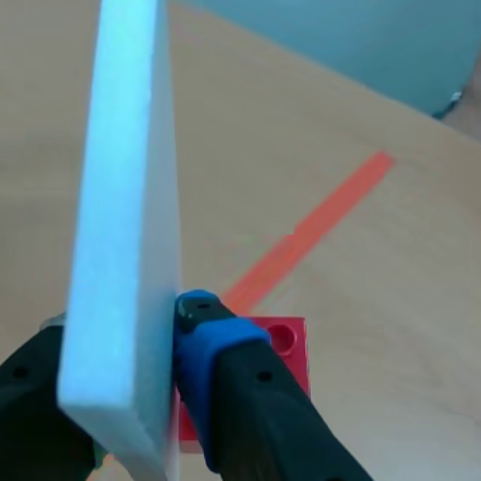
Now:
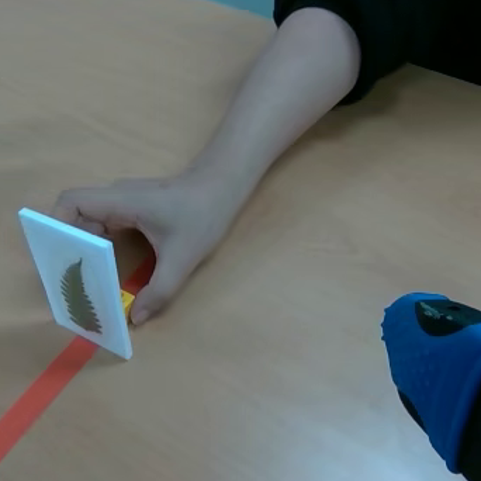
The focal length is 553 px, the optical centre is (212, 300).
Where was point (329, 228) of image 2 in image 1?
[401, 346]
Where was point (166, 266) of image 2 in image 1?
moved
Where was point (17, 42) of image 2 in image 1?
[38, 50]
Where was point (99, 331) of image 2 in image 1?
hidden
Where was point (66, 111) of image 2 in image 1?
[83, 140]
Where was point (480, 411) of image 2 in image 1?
on the gripper
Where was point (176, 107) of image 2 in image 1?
[218, 158]
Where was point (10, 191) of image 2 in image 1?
out of view
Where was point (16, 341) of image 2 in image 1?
out of view
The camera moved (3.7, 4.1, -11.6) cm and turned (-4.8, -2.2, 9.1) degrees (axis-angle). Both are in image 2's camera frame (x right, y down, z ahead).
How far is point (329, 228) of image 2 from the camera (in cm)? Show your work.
Match in image 1: (401, 346)
Lens distortion: small
Without the rotation = (401, 346) rotated by (4.8, 2.2, -9.1) degrees = (426, 268)
Disparity in x = 426 - 329 = 97 px
Pixels from centre = 426 - 212 = 214 px
Depth = (focal length · move right - pixels from centre · move ahead) / disparity = (553 · 3.7 - 214 · (-11.6)) / 97 = (2046.1 - (-2482.4)) / 97 = 4528.5 / 97 = 46.7 cm
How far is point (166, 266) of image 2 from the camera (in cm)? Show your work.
Match in image 1: it moved, so can't triangulate
Depth by eye ≈ 39.2 cm
